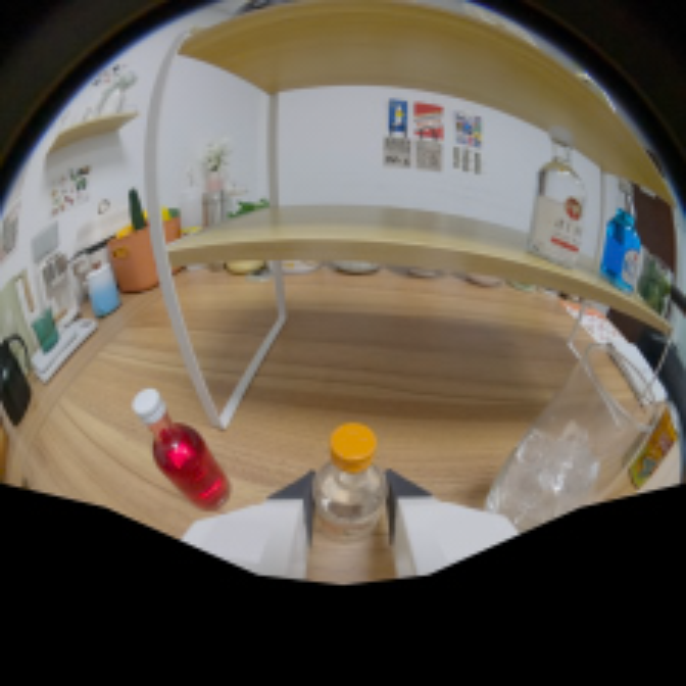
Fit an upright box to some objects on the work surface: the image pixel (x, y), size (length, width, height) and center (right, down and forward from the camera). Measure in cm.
- red bottle with white cap: [182, 454], [3.1, 3.0, 9.8], [-9.4, 7.4, 12.9] cm

